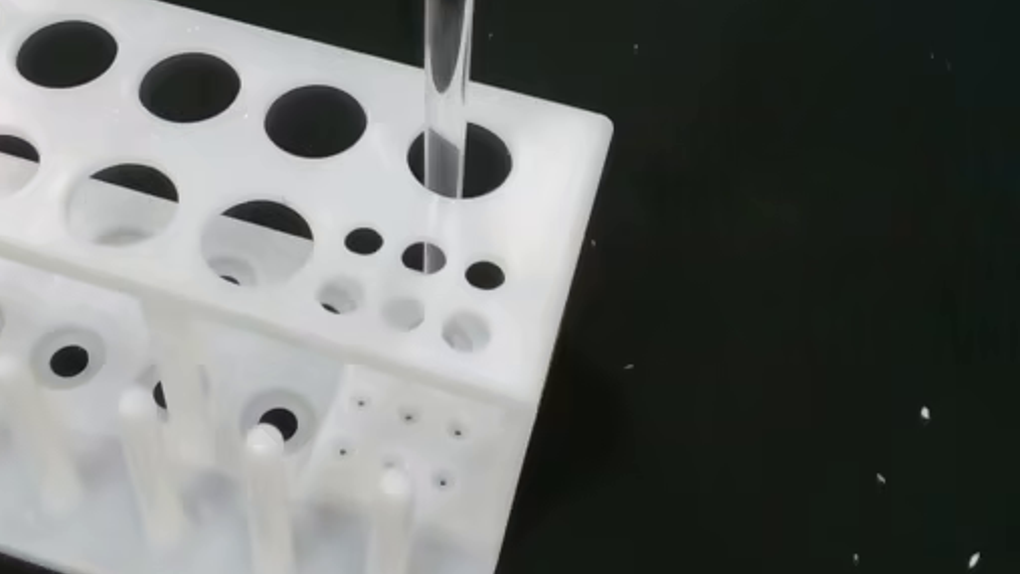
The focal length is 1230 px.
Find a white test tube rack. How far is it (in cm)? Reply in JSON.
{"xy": [194, 264], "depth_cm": 23.3}
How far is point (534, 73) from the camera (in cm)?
38.3
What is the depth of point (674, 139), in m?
0.369
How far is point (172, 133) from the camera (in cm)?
25.2
